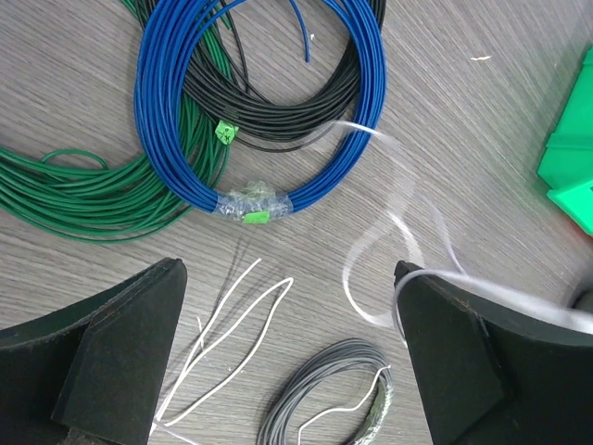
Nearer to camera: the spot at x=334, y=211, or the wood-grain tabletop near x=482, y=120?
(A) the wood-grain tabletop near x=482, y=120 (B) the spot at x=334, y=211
B
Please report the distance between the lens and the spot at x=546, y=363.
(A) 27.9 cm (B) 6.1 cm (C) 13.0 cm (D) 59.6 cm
B
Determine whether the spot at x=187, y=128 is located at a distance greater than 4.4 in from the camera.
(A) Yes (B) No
A
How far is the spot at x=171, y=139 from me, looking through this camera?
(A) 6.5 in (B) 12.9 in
A
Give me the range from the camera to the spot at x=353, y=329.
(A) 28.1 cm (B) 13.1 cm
A
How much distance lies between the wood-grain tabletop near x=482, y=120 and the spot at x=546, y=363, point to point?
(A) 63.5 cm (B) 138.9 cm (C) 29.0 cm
C
